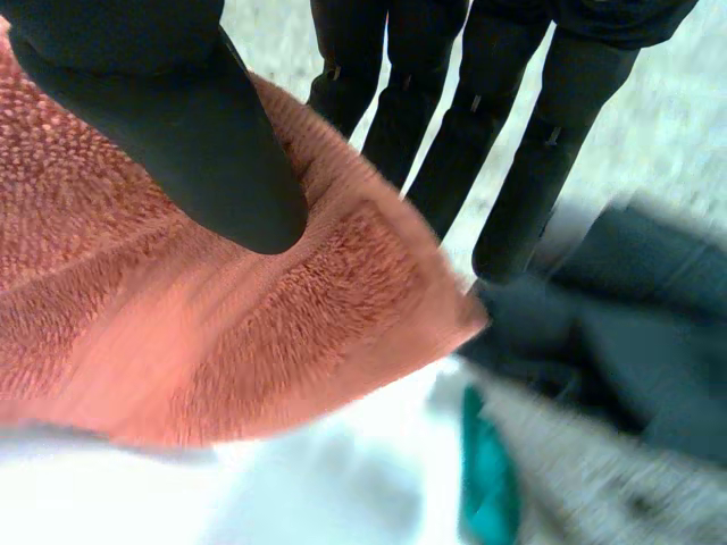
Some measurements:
more distant of the point at x=351, y=518 / the point at x=82, y=508: The point at x=351, y=518.
camera-nearest of the point at x=42, y=526 and the point at x=353, y=419: The point at x=42, y=526.
camera depth of the point at x=301, y=452: 265 mm.
the point at x=195, y=521 distance from lens: 216 mm.
